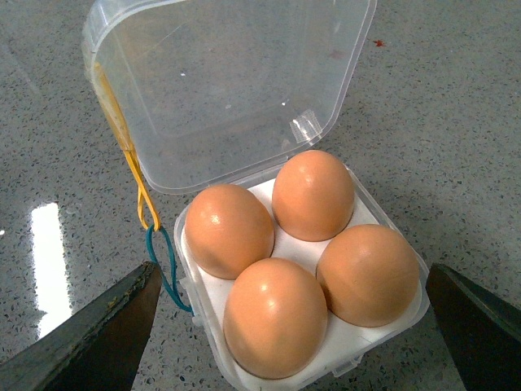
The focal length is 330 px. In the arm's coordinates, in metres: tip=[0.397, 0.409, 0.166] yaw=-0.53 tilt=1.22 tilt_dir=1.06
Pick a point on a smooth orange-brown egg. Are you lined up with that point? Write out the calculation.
Smooth orange-brown egg: at (275, 309)
Going straight down, the gripper lands at: (285, 294)
Error right in the picture ≈ -0.003 m
Error up in the picture ≈ -0.005 m
Picture right, in the arm's axes = (cos(yaw), sin(yaw)) = (cos(-0.53), sin(-0.53)) = (0.863, -0.506)
Picture up, in the arm's axes = (-sin(yaw), cos(yaw)) = (0.506, 0.863)
Move = error right × picture right + error up × picture up = -0.003 × (0.863, -0.506) + (-0.005) × (0.506, 0.863) = (-0.005, -0.003) m
New position = tip + move = (0.397, 0.409) + (-0.005, -0.003) = (0.392, 0.406) m
Distance to move = √((-0.005)² + (-0.003)²) = 0.006 m
Lined up (within 0.02 m)? 0.006 < 0.02, so yes
